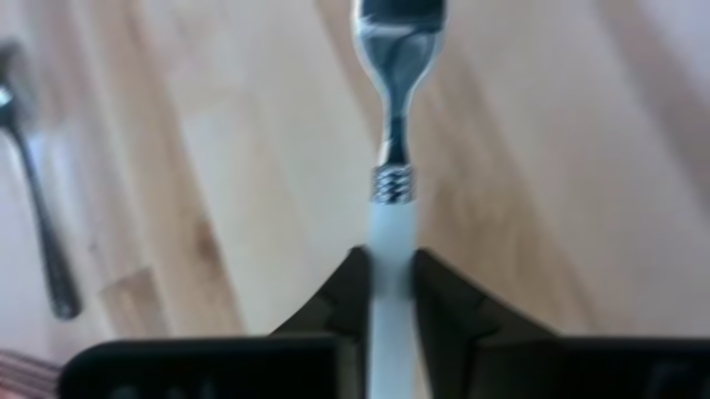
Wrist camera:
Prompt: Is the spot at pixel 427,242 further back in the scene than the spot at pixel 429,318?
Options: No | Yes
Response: Yes

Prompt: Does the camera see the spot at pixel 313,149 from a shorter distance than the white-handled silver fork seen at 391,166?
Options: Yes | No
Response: No

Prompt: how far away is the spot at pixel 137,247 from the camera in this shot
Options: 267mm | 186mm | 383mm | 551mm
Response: 186mm

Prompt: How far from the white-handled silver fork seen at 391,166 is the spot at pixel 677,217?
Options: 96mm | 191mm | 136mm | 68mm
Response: 96mm

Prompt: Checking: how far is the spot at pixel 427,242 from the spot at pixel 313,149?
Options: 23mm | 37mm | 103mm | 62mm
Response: 62mm

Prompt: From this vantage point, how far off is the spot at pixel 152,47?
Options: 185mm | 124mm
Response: 185mm

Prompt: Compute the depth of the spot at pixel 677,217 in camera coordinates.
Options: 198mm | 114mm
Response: 114mm

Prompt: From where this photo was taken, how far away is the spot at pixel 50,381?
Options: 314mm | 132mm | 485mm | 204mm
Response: 204mm

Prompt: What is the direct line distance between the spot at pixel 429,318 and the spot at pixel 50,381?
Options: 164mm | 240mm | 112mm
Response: 240mm

